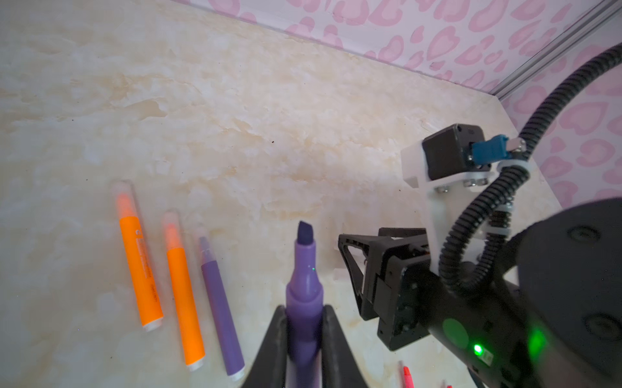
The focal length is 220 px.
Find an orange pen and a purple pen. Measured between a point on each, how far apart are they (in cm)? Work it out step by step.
Orange pen: pixel (147, 301), depth ≈ 18.7 cm
Purple pen: pixel (305, 291), depth ≈ 8.0 cm
Difference in the image plane ≈ 14.5 cm
Depth difference = 18.7 − 8.0 = 10.7 cm
Total distance = √(difference in the image plane² + depth difference²) = √(14.5² + 10.7²) = 18.0 cm
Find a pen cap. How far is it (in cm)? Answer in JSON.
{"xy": [121, 186], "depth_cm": 22.5}
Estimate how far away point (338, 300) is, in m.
0.252
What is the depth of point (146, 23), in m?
0.323
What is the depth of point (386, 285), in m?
0.150
